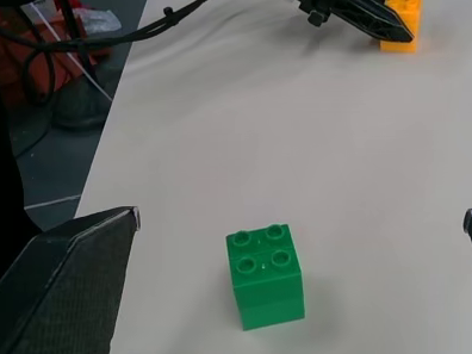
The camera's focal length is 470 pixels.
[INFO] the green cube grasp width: 29mm.
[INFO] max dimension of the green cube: 45mm.
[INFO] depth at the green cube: 206mm.
